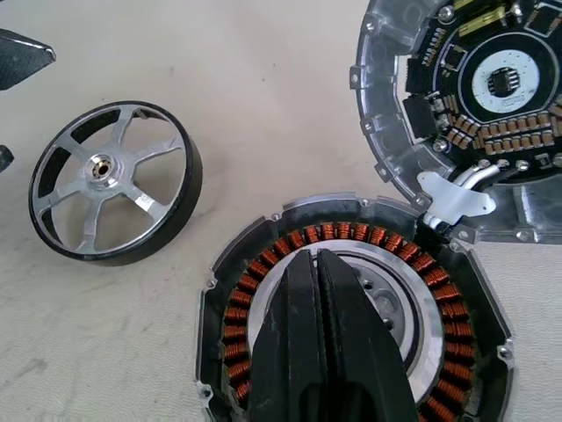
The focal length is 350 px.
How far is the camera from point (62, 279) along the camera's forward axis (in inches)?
6.40

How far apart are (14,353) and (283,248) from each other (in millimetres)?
120

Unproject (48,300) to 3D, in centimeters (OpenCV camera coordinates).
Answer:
(-10.3, 4.1, 15.6)

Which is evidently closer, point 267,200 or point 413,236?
point 413,236

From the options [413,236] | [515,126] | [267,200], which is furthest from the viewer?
[267,200]

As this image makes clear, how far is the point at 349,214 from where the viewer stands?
0.132 meters

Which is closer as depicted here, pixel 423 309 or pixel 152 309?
pixel 423 309

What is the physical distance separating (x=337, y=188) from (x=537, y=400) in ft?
0.359

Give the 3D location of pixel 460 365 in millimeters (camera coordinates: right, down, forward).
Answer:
(51, 44, 96)

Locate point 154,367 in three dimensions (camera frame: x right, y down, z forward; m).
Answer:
(-0.046, 0.059, 0.129)

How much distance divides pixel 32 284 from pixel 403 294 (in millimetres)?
165

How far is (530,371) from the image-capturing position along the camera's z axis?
0.112m

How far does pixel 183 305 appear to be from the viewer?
0.475ft

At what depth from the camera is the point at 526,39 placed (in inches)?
3.19

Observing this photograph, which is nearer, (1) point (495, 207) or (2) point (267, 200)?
(1) point (495, 207)

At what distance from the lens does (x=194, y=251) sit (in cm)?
16.2

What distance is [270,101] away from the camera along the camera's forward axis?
23.3 centimetres

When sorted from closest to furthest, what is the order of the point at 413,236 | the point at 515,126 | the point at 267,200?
1. the point at 515,126
2. the point at 413,236
3. the point at 267,200

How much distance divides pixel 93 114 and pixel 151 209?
6.8cm

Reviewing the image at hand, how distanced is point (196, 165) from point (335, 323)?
119 mm

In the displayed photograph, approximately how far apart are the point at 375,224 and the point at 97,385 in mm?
119

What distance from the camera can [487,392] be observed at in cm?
9.3

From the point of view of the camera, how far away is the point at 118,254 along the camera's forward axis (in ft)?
0.483
